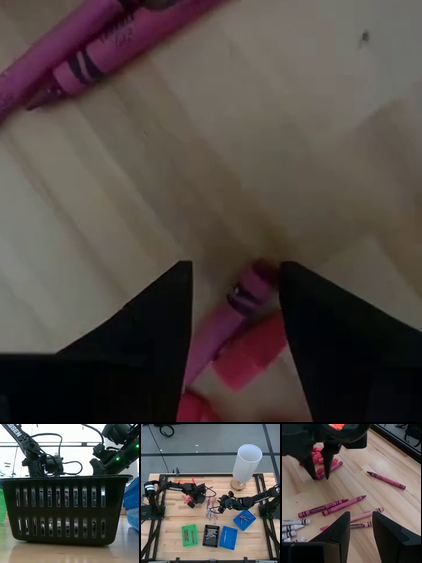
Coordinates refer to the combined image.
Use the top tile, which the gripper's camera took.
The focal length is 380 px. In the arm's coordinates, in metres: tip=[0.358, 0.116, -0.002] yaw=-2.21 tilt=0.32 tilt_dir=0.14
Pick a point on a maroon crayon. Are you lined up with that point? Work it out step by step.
Maroon crayon: pixel (241, 299)
Going straight down, the gripper lands at: (241, 280)
Offset right in the picture ≈ 0.001 m
Offset up in the picture ≈ -0.003 m
Picture right, in the arm's axes = (cos(yaw), sin(yaw)) = (cos(-2.21), sin(-2.21)) = (-0.597, -0.803)
Picture up, in the arm's axes = (-sin(yaw), cos(yaw)) = (0.803, -0.597)
Move = offset right × picture right + offset up × picture up = 0.001 × (-0.597, -0.803) + (-0.003) × (0.803, -0.597) = (-0.003, 0.001) m
New position = tip + move = (0.358, 0.116) + (-0.003, 0.001) = (0.355, 0.117) m
Distance to move = √((-0.003)² + 0.001²) = 0.003 m
Lined up (within 0.02 m)? 0.003 < 0.02, so yes
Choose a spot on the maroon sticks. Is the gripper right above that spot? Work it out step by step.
Maroon sticks: pixel (22, 92)
Going straight down, the gripper lands at: (241, 280)
Offset right in the picture ≈ -0.061 m
Offset up in the picture ≈ 0.054 m
Picture right, in the arm's axes = (cos(yaw), sin(yaw)) = (cos(-2.21), sin(-2.21)) = (-0.597, -0.803)
Picture up, in the arm's axes = (-sin(yaw), cos(yaw)) = (0.803, -0.597)
Move = offset right × picture right + offset up × picture up = -0.061 × (-0.597, -0.803) + 0.054 × (0.803, -0.597) = (0.080, 0.017) m
New position = tip + move = (0.358, 0.116) + (0.080, 0.017) = (0.438, 0.133) m
Distance to move = √(0.080² + 0.017²) = 0.082 m
Lined up (within 0.02 m)? 0.082 ≥ 0.02, so no
